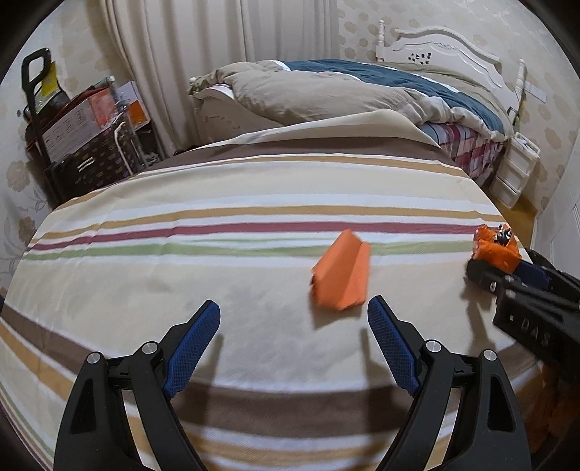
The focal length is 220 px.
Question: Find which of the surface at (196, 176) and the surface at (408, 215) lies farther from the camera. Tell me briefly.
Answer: My answer is the surface at (196, 176).

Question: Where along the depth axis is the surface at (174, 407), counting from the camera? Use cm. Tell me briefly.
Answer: The surface at (174, 407) sits about 9 centimetres away.

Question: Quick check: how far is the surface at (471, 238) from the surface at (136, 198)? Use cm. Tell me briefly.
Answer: That's roughly 37 centimetres.

